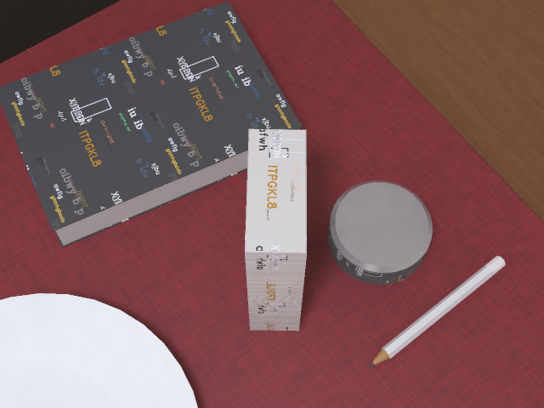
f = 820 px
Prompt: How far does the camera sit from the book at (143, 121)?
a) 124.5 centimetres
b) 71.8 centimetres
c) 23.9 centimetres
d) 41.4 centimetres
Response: b

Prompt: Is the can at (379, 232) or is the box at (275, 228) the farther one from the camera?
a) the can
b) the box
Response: a

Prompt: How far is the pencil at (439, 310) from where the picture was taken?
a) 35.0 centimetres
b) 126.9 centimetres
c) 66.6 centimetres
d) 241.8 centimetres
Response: c

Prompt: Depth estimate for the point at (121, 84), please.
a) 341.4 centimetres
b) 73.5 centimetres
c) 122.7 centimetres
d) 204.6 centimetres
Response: b

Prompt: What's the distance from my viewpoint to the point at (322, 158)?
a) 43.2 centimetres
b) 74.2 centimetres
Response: b

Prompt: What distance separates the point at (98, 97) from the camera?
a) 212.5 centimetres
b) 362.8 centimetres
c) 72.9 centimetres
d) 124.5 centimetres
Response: c

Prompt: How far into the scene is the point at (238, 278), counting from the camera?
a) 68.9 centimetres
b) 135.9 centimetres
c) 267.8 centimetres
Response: a

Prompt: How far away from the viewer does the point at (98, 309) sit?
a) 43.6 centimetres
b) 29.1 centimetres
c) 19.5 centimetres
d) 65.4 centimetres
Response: d

